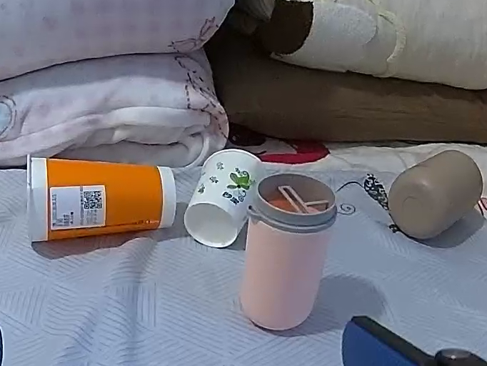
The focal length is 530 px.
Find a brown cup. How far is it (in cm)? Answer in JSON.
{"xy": [434, 194], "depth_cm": 49.5}
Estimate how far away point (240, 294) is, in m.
0.426
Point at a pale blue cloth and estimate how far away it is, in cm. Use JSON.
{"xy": [131, 320], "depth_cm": 41.9}
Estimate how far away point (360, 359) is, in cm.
12.6
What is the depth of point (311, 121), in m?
0.734
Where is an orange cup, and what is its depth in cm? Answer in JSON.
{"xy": [99, 209], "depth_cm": 48.4}
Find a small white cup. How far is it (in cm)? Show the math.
Pixel: (225, 199)
Edge pixels: (205, 245), (241, 150)
Span in the image = √((241 − 205)² + (245 − 150)²) = 102 px
True span ≈ 10.3 cm
Depth = focal length × true span ÷ span in the image = 530 × 10.3 ÷ 102 = 53.5 cm
